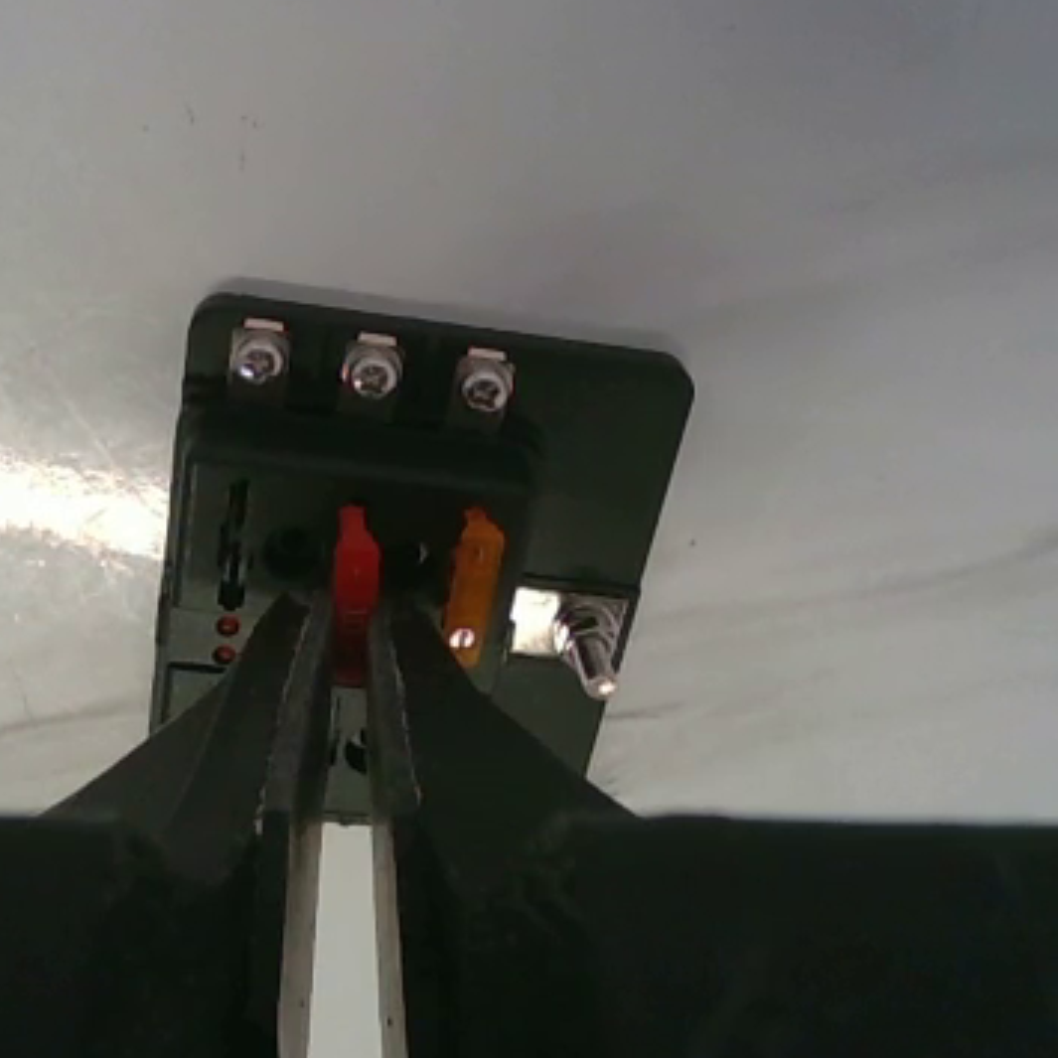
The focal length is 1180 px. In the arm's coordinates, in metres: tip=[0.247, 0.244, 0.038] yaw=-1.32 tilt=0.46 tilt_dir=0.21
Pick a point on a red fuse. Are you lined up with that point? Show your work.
Red fuse: pixel (356, 552)
Spot straight below the gripper: (324, 620)
Gap right in the image: about 0.004 m
Gap up in the image: about 0.008 m
Image right, in the arm's axes = (cos(yaw), sin(yaw)) = (cos(-1.32), sin(-1.32)) = (0.248, -0.969)
Image up, in the arm's axes = (-sin(yaw), cos(yaw)) = (0.969, 0.248)
Move = gap right * image right + gap up * image up = 0.004 * (0.248, -0.969) + 0.008 * (0.969, 0.248) = (0.009, -0.002) m
Target = tip + move = (0.247, 0.244) + (0.009, -0.002) = (0.256, 0.242) m
Distance to move = sqrt(0.009^2 + (-0.002)^2) = 0.009 m
Lined up (within 0.02 m)? 0.009 < 0.02, so yes
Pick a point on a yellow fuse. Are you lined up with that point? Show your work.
Yellow fuse: pixel (484, 543)
Spot straight below the gripper: (324, 620)
Gap right in the image: about 0.021 m
Gap up in the image: about 0.004 m
Image right, in the arm's axes = (cos(yaw), sin(yaw)) = (cos(-1.32), sin(-1.32)) = (0.248, -0.969)
Image up, in the arm's axes = (-sin(yaw), cos(yaw)) = (0.969, 0.248)
Move = gap right * image right + gap up * image up = 0.021 * (0.248, -0.969) + 0.004 * (0.969, 0.248) = (0.009, -0.019) m
Target = tip + move = (0.247, 0.244) + (0.009, -0.019) = (0.256, 0.225) m
Distance to move = sqrt(0.009^2 + (-0.019)^2) = 0.021 m
Lined up (within 0.02 m)? 0.021 >= 0.02, so no
